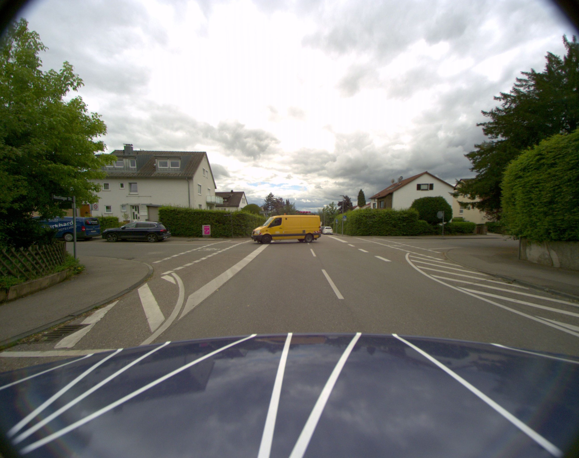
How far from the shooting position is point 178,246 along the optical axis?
1520cm

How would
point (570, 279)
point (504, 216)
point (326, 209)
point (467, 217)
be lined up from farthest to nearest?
1. point (326, 209)
2. point (467, 217)
3. point (504, 216)
4. point (570, 279)

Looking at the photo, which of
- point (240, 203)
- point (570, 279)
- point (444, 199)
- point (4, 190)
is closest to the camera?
point (4, 190)

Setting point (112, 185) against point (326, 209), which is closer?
point (112, 185)

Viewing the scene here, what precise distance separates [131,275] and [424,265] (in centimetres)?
1207

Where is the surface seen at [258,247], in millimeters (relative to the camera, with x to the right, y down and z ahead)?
(-2383, 1179, 15176)

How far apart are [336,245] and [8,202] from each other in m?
16.5

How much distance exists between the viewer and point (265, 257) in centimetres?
1087

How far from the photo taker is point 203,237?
20.8 metres

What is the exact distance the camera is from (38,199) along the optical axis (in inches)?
253

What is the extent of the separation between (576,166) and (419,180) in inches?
1183

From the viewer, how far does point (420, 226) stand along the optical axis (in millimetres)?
25932

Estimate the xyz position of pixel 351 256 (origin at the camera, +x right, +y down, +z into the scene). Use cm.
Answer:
(346, 142, 1157)

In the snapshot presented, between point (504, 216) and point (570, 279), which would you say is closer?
point (570, 279)

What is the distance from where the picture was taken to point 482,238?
2535cm

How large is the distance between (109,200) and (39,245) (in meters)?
22.4

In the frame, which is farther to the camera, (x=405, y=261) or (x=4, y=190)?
(x=405, y=261)

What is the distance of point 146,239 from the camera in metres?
16.4

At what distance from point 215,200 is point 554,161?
3202cm

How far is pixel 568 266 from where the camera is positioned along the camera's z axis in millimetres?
6892

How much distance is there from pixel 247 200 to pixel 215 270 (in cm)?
5598

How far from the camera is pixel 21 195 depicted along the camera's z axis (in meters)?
5.76

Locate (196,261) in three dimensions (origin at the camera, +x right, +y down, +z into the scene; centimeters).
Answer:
(-477, 151, 1025)
